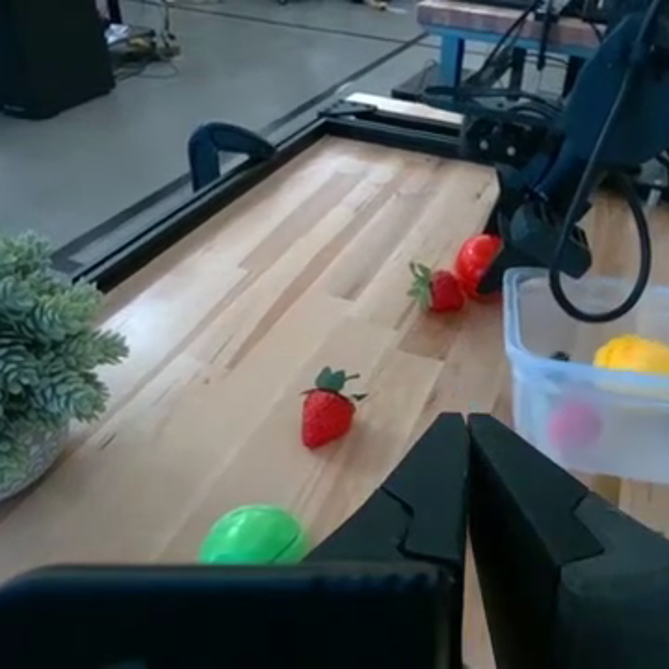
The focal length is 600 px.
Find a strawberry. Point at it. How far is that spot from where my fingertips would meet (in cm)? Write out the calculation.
Where the fingertips would meet: at (476, 445), depth ≈ 11.0 cm
Strawberry: at (327, 415), depth ≈ 36.5 cm
Ahead = object depth − fingertip depth = 36.5 − 11.0 = 25.5 cm
Right of the fingertips ≈ -6.6 cm
Down from the fingertips ≈ 2.6 cm
Distance = √(ahead² + right² + down²) = √(25.5² + (-6.6)² + 2.6²) = 26.5 cm
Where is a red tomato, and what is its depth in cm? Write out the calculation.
Location: (480, 249)
Edges: (463, 288), (485, 234)
Span in the image = √((485 − 463)² + (288 − 234)²) = 58 px
Actual span ≈ 4.7 cm
Depth = focal length × actual span / span in the image = 600 × 4.7 / 58 = 48.6 cm
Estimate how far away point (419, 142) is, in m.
0.755
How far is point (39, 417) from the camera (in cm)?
27.6
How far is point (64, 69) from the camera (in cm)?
313.9
